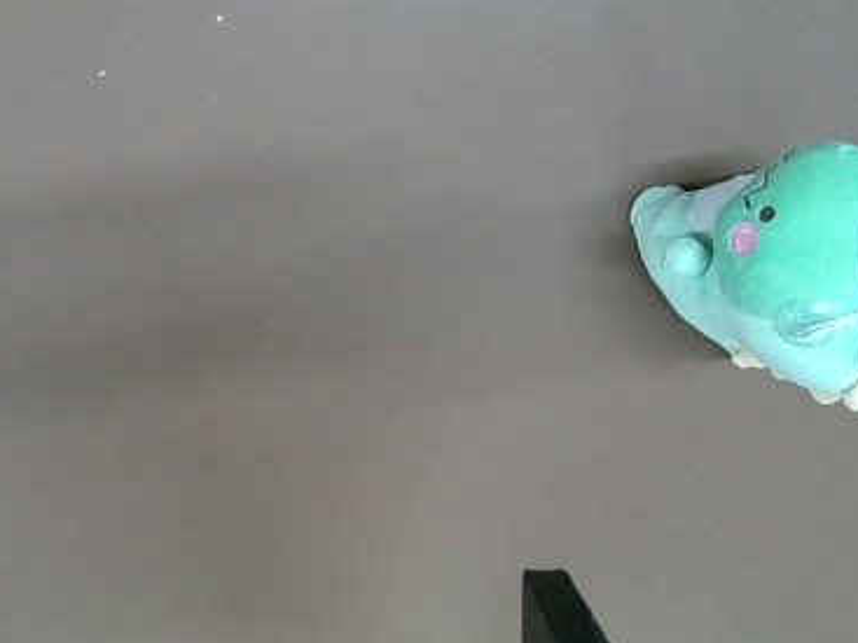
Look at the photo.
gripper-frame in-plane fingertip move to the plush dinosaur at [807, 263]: right: 25 cm and up: 3 cm
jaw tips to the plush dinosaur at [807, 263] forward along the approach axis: 26 cm
